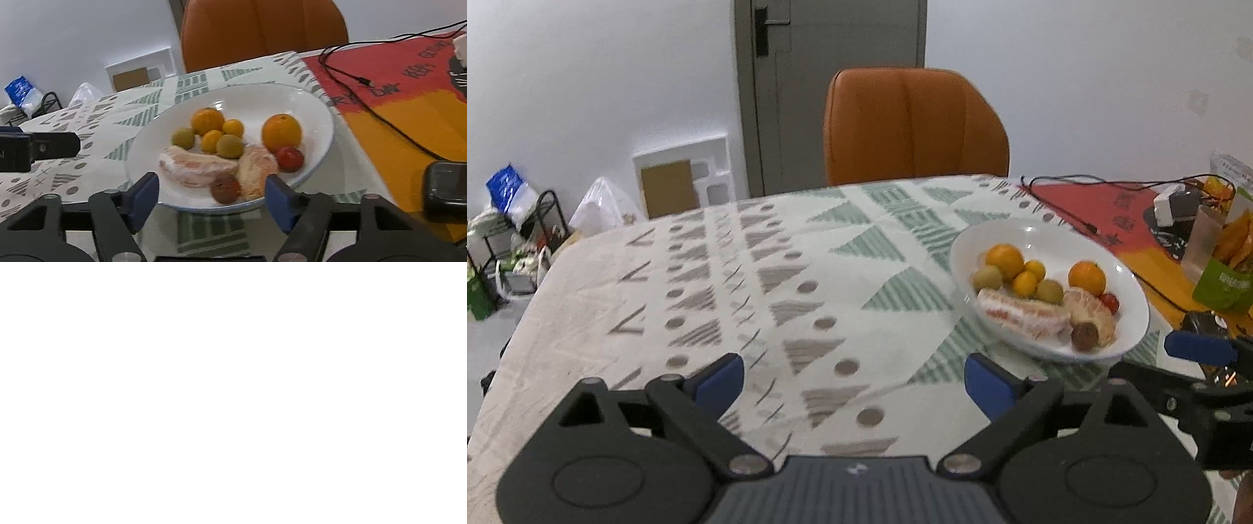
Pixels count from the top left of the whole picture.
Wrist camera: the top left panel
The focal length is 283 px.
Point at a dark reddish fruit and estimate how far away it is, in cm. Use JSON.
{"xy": [225, 188], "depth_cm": 21.9}
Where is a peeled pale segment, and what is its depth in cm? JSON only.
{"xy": [196, 170], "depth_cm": 25.0}
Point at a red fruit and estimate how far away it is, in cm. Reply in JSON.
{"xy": [289, 158], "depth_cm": 23.0}
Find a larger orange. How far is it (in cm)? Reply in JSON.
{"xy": [282, 132], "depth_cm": 25.2}
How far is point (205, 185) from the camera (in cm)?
24.9
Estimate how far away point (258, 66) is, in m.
0.509
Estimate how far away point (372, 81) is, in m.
0.358
